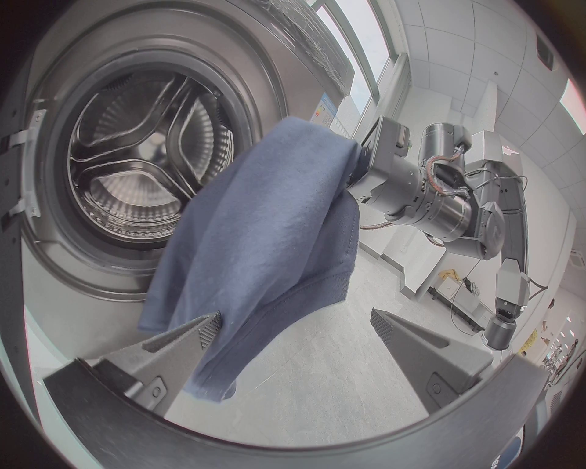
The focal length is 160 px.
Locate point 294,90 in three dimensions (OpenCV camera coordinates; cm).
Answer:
(0.2, -24.6, 21.2)

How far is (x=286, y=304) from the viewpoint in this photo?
0.109 meters

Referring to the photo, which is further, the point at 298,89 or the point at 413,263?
the point at 413,263

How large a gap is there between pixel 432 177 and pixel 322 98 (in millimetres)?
279

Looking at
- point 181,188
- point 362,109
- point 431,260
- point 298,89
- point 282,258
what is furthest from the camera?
point 362,109

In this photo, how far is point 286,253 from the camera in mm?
96

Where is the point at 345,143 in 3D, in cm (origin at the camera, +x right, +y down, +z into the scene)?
(4.2, -7.3, 11.2)

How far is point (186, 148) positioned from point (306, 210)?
1.595 feet

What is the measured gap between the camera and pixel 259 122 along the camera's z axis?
0.728 ft

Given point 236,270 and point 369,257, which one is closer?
point 236,270

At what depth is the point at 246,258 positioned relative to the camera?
10.1 cm

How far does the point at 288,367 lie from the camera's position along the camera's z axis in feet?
1.417

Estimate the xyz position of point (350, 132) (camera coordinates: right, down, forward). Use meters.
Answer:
(0.710, -1.270, 1.694)

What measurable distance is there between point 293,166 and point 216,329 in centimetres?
12.3

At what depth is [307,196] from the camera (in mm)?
102

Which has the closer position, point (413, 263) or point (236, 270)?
point (236, 270)

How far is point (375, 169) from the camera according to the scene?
9.1 cm

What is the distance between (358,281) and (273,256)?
1354 mm

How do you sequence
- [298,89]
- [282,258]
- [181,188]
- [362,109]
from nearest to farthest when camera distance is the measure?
[282,258] < [298,89] < [181,188] < [362,109]

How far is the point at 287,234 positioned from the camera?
9.7cm

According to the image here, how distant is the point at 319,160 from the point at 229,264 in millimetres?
100

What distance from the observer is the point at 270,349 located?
0.472m

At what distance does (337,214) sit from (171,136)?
1.584ft
